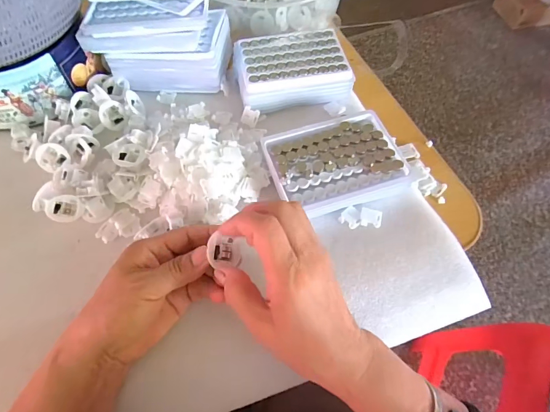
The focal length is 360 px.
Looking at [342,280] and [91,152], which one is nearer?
[342,280]

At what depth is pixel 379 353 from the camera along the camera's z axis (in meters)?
0.253

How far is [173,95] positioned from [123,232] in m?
0.196

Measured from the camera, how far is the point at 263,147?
37.4 centimetres

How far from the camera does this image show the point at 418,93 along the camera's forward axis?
1480mm

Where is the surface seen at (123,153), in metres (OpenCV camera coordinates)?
(-0.158, -0.055, 0.375)

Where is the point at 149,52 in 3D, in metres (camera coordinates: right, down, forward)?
(-0.139, -0.170, 0.399)

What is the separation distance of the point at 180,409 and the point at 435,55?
174.8cm

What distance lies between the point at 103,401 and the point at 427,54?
5.769 feet

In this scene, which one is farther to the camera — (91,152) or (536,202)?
(536,202)

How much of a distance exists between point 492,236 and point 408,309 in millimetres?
1012

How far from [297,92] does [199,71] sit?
11.6 centimetres

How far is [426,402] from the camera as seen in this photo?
0.246 m

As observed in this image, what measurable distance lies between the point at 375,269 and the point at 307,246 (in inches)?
4.57

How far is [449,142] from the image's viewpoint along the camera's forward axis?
1359 millimetres

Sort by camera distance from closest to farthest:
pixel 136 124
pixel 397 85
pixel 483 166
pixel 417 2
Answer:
1. pixel 136 124
2. pixel 483 166
3. pixel 397 85
4. pixel 417 2

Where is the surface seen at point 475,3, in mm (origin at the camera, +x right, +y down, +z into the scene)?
(1004, -1014, 1830)

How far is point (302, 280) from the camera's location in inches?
8.92

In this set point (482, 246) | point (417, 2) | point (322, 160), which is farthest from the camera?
point (417, 2)

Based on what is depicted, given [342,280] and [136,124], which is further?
[136,124]

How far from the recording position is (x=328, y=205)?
345 mm

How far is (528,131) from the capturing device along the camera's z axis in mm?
1403

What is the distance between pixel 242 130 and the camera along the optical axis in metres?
0.409
